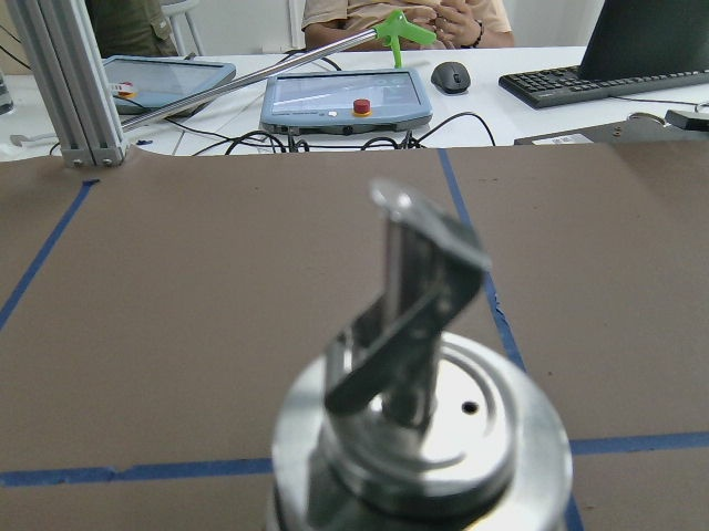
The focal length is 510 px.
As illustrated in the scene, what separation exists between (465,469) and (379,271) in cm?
29.0

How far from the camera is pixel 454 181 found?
1.859ft

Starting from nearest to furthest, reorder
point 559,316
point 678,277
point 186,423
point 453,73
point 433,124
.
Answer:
point 186,423, point 559,316, point 678,277, point 433,124, point 453,73

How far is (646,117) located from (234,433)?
789 millimetres

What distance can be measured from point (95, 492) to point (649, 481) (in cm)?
32.7

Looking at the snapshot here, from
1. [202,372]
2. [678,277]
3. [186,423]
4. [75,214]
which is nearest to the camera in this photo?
[186,423]

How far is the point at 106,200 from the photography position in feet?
1.771

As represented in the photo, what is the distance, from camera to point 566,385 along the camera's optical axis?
14.05 inches

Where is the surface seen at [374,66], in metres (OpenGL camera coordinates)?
(0.041, 0.420, -1.090)

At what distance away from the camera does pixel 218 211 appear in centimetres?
52.4

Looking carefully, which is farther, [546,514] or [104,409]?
[104,409]

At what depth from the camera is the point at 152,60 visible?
110.0cm

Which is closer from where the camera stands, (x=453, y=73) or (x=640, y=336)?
(x=640, y=336)

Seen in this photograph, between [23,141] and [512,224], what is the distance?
0.817 meters

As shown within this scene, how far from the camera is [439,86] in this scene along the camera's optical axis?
104.1 cm

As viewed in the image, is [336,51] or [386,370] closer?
[386,370]

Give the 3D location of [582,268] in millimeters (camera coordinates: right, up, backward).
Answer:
(200, -4, -453)

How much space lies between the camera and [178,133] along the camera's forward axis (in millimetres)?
887

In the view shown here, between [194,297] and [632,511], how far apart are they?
0.342 m

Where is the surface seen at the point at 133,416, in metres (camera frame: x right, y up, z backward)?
(-0.148, -0.102, -0.340)

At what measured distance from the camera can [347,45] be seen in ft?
3.403

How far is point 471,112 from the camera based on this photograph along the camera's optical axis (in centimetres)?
94.8

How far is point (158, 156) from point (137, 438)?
0.379 meters
